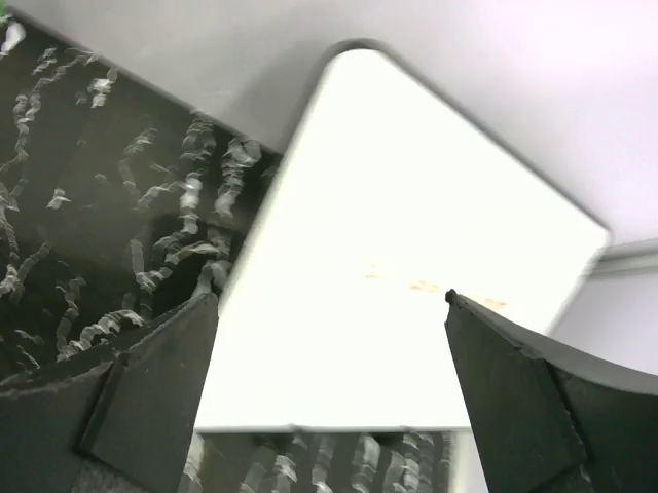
(1) Please compare the surface at [217, 349] and the surface at [193, 183] and say which is nearer to the camera.
Solution: The surface at [217, 349].
(2) is the surface at [43, 448] more distant from the lens than the surface at [60, 104]
Solution: No.
(3) Let me know the depth of the surface at [139, 447]. Report lengths in cm.
Solution: 9.2 cm.
(4) Estimate how far from the lens the surface at [49, 244] is. Report lengths in cm.
Solution: 29.6 cm.
(5) What's the z-distance of the surface at [594, 215] from the camera in cm?
Solution: 45.0 cm.
(6) Estimate, in the real 3D scene, the distance from the surface at [139, 447] to the surface at [60, 104]. Report lengths in cm.
Solution: 32.9 cm.
